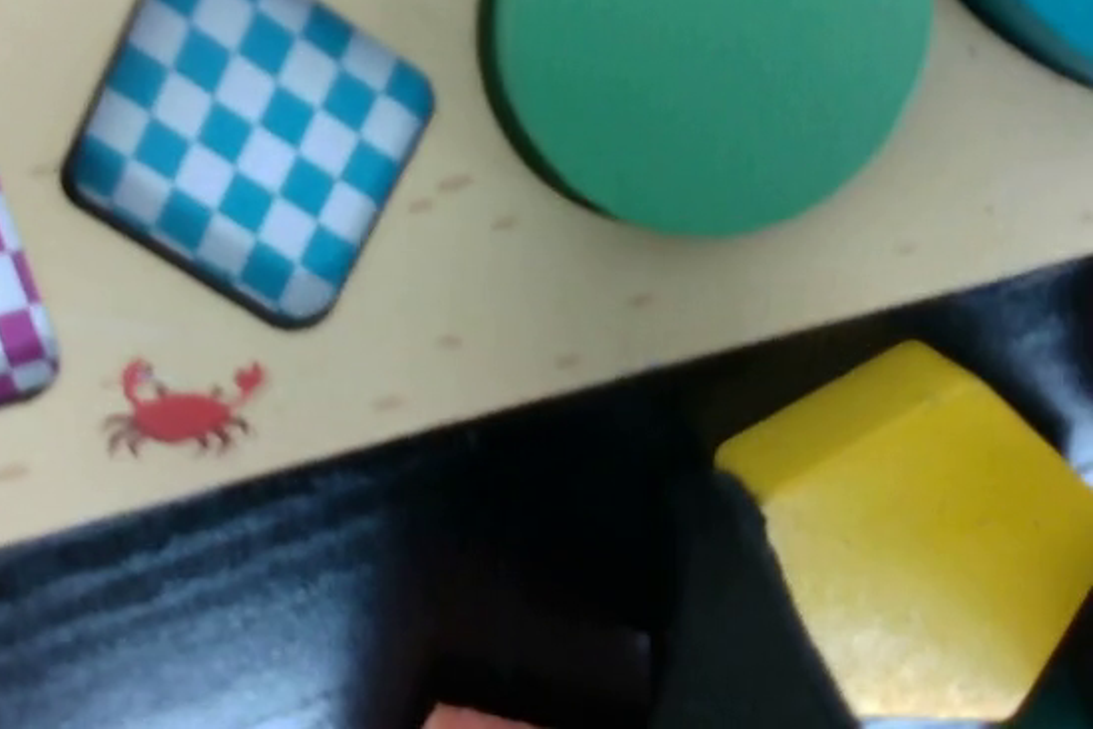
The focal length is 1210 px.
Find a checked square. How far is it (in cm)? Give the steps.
Pixel: (249, 136)
Opposite edges: (117, 53), (381, 210)
Size in the image = √((381 - 117)² + (210 - 53)²) = 307 px
Physical size ≈ 2.7 cm
Depth = focal length · physical size / size in the image = 1210 · 2.7 / 307 = 10.6 cm
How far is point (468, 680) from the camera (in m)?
0.123
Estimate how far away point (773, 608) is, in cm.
8.8
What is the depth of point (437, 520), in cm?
12.0
